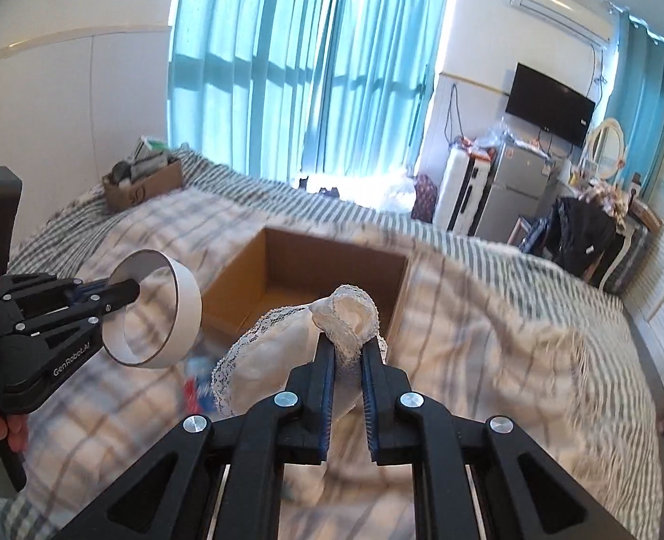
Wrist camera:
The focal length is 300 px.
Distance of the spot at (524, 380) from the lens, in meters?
0.337 meters, roughly.
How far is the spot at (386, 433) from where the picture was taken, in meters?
Approximately 0.065 meters.
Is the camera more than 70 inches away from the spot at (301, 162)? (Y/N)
Y
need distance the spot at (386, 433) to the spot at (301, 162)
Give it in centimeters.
Close to 254.3 centimeters.
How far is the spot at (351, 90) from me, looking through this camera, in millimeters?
Roughly 2101 millimeters from the viewpoint.
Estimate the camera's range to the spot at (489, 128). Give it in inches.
About 71.5 inches.
